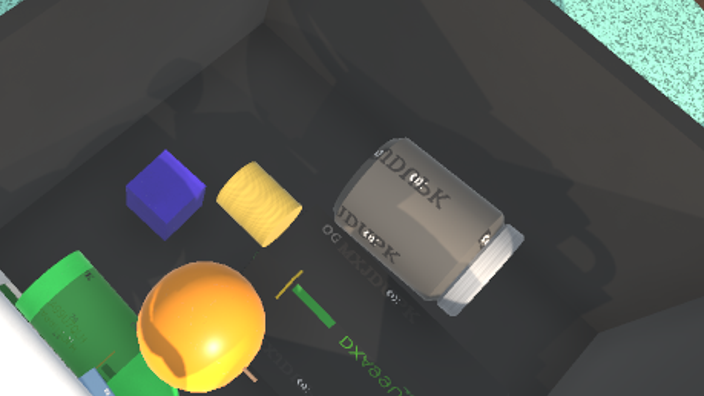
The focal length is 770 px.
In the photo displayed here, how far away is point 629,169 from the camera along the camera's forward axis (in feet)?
1.648

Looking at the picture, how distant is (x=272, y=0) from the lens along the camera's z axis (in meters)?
0.641

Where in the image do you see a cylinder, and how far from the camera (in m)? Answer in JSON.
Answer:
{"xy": [258, 203], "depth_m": 0.461}

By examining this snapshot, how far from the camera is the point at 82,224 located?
568mm

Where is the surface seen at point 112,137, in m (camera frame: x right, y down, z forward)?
(-0.191, -0.048, 0.594)

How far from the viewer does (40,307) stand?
1.503 ft

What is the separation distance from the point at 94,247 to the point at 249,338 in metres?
0.188

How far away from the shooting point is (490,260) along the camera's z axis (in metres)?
0.483

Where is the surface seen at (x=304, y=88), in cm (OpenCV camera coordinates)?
(-4.1, -9.4, 66.0)

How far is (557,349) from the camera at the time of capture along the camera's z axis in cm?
63.2

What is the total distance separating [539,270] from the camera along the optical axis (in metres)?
0.643

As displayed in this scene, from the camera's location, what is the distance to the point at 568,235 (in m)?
0.587

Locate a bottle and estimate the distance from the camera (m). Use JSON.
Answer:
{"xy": [101, 341], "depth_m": 0.461}
